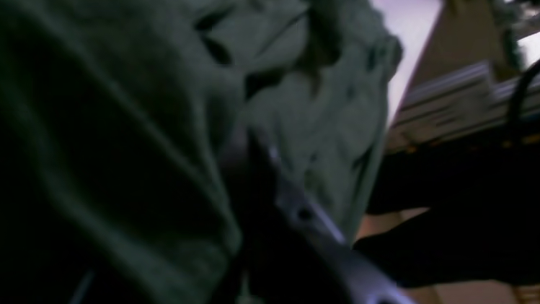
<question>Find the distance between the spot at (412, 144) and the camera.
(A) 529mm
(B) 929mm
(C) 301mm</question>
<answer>B</answer>
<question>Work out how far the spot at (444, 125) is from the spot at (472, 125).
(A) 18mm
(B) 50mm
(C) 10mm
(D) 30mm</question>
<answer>B</answer>
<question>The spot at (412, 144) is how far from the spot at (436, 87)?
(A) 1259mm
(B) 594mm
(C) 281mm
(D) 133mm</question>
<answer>D</answer>
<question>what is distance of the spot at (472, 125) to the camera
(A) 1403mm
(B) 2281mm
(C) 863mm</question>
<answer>C</answer>
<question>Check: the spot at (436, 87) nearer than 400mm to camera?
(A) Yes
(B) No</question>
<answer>B</answer>
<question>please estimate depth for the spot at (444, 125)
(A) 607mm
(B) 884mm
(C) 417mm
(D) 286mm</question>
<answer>B</answer>
